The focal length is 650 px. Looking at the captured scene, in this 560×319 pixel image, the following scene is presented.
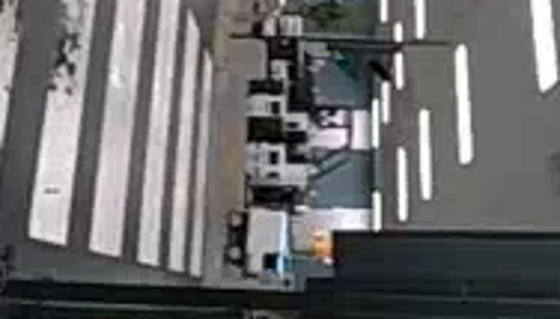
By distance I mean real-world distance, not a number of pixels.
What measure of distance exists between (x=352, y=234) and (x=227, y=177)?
19.352ft

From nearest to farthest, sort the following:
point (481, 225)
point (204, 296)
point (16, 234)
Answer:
point (204, 296), point (16, 234), point (481, 225)

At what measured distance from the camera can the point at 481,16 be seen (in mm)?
6364

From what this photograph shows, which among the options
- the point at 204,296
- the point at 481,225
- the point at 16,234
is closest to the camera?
the point at 204,296

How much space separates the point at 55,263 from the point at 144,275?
5.172 ft

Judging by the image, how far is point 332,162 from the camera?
11.843m

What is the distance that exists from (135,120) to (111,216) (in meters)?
0.671

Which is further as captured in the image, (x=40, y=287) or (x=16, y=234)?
(x=16, y=234)

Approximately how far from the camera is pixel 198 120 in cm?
605.9

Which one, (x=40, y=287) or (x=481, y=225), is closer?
(x=40, y=287)

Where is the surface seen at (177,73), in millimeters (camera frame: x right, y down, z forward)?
(-826, -693, 5081)

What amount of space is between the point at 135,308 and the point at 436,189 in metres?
7.179

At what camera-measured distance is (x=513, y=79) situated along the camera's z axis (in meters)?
5.334

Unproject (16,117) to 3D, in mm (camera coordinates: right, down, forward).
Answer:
(-996, -157, 2368)

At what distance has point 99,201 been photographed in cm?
334.7

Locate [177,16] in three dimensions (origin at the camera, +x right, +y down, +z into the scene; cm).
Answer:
(-82.1, -113.8, 501.6)

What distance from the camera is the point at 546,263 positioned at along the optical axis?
162.0 cm

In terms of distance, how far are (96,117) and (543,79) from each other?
3006mm

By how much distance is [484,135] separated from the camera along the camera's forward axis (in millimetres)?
6194

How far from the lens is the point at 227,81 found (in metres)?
7.359

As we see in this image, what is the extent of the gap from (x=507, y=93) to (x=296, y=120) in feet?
16.772

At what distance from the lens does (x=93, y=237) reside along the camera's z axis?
330.4cm
